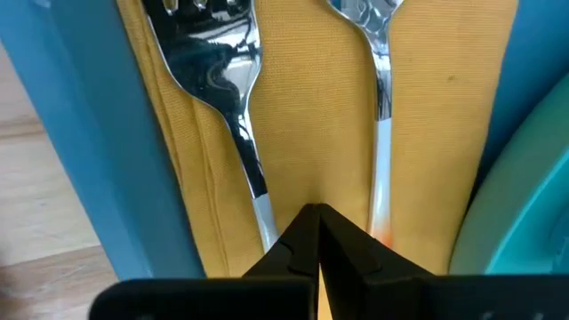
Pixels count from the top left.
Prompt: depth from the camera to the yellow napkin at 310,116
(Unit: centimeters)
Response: 9.6

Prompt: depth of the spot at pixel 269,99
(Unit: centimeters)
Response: 9.0

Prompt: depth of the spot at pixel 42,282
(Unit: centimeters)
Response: 10.7

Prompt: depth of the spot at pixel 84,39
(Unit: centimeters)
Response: 6.3

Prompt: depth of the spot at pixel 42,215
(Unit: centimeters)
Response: 9.5

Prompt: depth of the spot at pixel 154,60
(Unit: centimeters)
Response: 7.7

